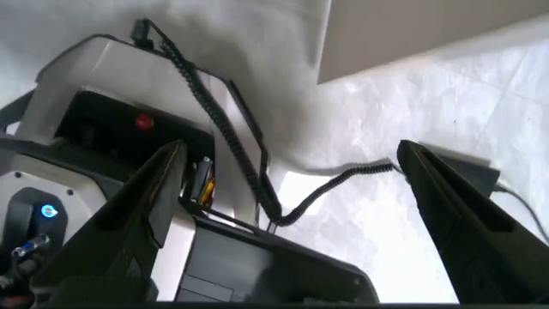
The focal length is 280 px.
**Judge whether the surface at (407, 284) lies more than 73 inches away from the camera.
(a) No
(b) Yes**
(a) No

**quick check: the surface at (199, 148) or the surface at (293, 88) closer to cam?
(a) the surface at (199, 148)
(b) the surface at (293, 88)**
(a) the surface at (199, 148)

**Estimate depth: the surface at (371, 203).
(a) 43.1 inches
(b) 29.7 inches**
(b) 29.7 inches

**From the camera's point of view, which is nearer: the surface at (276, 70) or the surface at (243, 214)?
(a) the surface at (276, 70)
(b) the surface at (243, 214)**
(b) the surface at (243, 214)

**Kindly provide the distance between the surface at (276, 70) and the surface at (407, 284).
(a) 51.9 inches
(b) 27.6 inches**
(b) 27.6 inches

